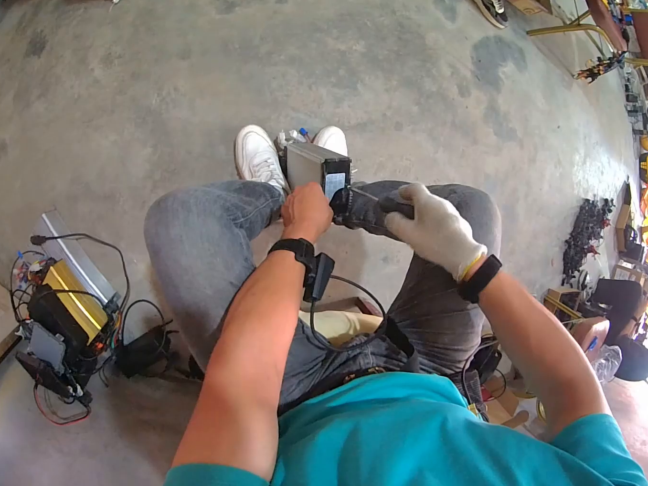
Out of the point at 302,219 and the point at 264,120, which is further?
the point at 264,120

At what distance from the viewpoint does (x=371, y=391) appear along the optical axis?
12.40 inches

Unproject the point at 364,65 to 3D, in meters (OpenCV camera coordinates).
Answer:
(0.105, -0.495, 0.705)

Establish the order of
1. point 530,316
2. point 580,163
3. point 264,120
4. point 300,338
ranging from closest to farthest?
1. point 530,316
2. point 300,338
3. point 264,120
4. point 580,163

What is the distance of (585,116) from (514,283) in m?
1.33

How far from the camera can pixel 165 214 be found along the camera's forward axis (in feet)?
0.95

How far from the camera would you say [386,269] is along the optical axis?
904 millimetres

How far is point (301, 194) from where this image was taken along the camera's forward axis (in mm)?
449

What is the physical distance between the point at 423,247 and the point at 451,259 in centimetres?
4.2

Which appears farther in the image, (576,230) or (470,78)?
(576,230)

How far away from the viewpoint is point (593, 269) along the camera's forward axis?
3.647ft

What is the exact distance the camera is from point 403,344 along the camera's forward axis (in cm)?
42.3

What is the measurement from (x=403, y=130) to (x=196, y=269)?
0.73 metres

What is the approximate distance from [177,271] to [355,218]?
0.41 metres

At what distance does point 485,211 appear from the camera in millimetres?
417

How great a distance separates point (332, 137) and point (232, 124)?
26.1cm

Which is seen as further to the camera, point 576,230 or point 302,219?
point 576,230

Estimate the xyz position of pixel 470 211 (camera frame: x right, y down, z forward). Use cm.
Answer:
(22.7, -4.9, 41.4)

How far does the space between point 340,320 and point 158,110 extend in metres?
0.67

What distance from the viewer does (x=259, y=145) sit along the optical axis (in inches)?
25.91

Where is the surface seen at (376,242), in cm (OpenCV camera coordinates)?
(16.1, -0.3, 89.3)

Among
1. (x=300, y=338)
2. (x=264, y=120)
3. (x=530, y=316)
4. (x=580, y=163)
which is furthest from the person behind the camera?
(x=580, y=163)

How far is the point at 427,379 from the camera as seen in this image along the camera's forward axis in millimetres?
318
